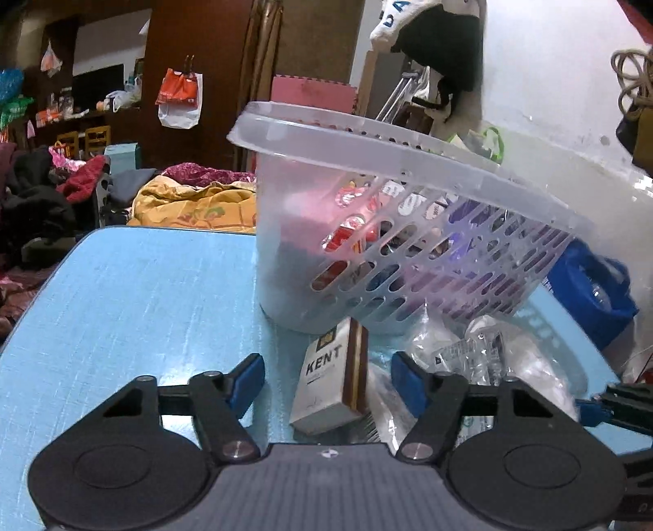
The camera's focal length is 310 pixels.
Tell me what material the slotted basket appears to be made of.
Translucent plastic
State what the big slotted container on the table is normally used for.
Holding and storing items
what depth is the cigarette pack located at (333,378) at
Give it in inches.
4.8
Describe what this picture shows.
A black gripper reaches over a light blue table holding a KENT pack, clear plastic packaging and a translucent basket, in a cluttered room with piles of fabric behind.
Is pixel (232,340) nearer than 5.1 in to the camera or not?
no
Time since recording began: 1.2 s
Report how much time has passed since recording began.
1.2 s
